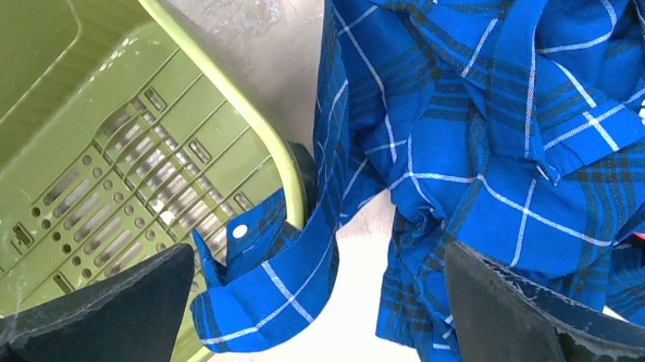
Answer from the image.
Question: How far in front of the tool tip does the blue cloth at (486, 67) sit along the gripper's axis, ignoring sideways offset?
Answer: ~6.4 inches

Question: To get my fingers lined up with the blue cloth at (486, 67), which way and how far do I move sideways?
Answer: Right by 4.2 inches

